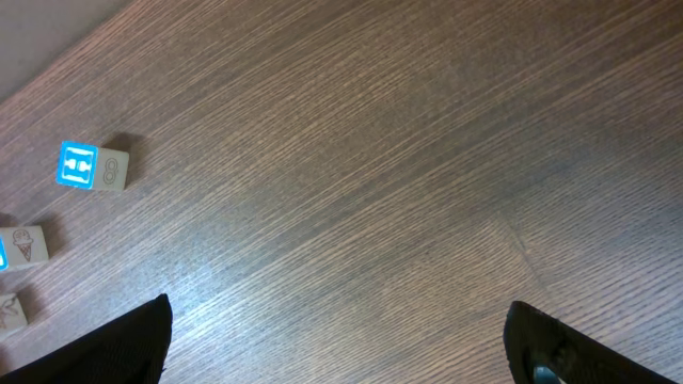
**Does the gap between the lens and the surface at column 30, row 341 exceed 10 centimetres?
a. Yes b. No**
a.

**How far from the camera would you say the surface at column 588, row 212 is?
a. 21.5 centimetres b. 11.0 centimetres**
a.

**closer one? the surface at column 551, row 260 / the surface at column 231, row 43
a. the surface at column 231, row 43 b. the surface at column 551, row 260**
b.

